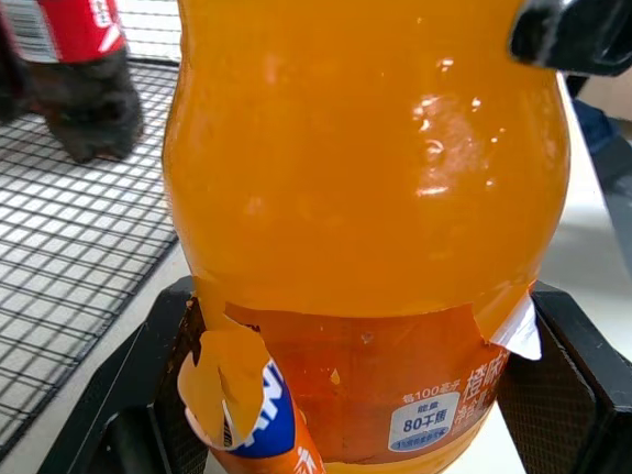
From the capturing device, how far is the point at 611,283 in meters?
0.212

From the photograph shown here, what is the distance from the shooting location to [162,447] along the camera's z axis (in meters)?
0.062

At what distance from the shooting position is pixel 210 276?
0.062 metres

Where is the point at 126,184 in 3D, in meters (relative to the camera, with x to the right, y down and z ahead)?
(-0.119, -0.033, 0.272)

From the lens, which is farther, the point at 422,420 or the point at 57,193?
the point at 57,193

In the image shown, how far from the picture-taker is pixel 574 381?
0.063 metres

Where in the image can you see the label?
[250, 403]

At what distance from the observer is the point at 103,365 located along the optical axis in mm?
64

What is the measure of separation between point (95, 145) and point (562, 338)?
28.5 cm

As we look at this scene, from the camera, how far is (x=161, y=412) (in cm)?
6.1

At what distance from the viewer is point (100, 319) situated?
193 millimetres

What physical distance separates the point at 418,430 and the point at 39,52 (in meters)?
0.269

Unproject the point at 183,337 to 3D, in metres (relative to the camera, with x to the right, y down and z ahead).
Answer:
(-0.022, 0.016, 0.070)

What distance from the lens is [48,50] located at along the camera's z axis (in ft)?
0.766

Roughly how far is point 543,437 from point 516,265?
32mm

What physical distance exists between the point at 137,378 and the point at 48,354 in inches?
5.84

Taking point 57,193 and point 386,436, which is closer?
point 386,436

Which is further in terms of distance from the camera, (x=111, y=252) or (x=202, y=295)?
(x=111, y=252)
